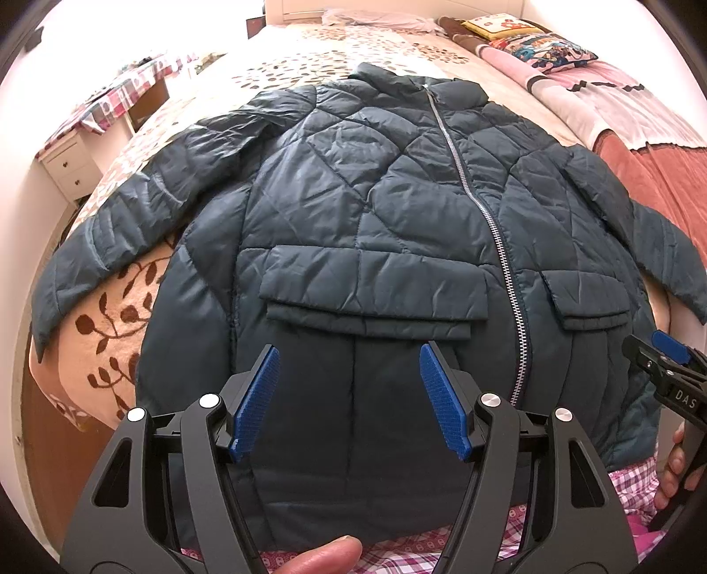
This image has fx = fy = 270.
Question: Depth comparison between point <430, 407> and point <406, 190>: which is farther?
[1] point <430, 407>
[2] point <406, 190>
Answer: 2

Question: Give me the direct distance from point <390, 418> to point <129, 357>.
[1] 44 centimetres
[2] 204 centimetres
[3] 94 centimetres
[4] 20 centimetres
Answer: 4

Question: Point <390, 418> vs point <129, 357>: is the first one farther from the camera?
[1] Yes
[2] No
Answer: 2

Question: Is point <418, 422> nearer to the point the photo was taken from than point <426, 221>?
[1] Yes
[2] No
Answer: 1

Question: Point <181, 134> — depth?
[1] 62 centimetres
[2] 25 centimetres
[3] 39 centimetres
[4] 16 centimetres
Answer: 2

